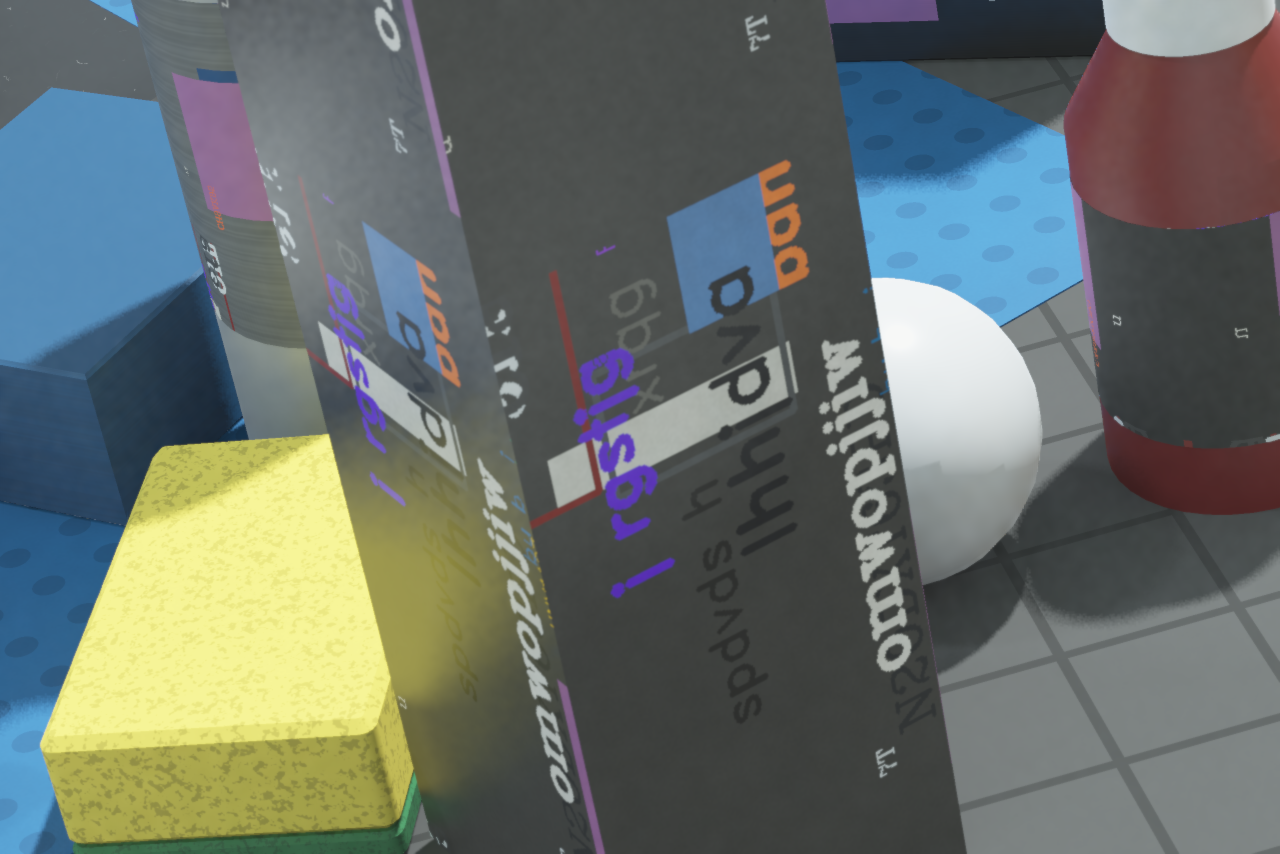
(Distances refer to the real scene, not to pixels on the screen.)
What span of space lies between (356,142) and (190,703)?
5.71 inches

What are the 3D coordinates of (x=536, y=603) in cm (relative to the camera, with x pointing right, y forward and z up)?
(-1.6, 62.8, -2.7)

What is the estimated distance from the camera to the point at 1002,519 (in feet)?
2.44

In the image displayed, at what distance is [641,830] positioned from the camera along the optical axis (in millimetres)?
653

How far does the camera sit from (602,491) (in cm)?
62.1

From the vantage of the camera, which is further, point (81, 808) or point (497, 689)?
point (81, 808)

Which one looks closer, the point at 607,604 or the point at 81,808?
the point at 607,604

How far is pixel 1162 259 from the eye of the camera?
2.419ft

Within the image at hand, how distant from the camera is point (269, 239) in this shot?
78.0 cm

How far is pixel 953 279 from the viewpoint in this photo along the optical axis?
850 millimetres

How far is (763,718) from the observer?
0.66 m

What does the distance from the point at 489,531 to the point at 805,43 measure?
0.294 feet

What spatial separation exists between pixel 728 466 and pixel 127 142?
28.7cm

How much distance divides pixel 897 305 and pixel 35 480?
0.19 meters

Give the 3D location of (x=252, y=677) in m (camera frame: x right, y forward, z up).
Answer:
(-0.068, 0.721, -0.044)

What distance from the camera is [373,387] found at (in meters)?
0.65

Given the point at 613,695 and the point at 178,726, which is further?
the point at 178,726
